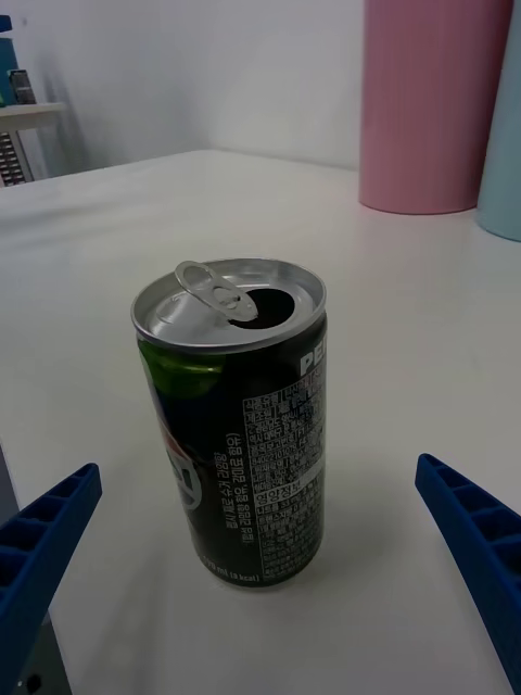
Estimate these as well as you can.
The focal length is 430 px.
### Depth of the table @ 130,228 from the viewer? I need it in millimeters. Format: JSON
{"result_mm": 535}

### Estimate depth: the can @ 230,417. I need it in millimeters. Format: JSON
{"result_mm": 104}

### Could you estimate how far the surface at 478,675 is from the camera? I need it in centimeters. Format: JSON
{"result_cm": 12.4}

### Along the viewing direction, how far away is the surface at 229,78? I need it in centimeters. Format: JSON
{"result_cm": 88.1}

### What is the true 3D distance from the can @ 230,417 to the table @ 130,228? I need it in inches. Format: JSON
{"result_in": 19.2}

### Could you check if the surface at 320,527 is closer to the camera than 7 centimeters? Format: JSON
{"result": false}

